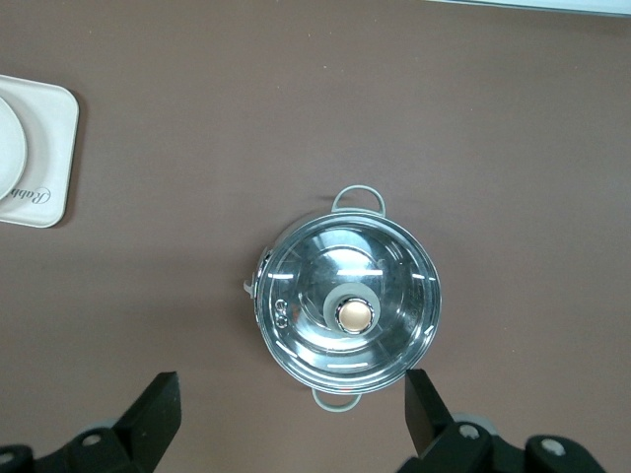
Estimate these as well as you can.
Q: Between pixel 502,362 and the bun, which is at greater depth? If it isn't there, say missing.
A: missing
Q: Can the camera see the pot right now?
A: yes
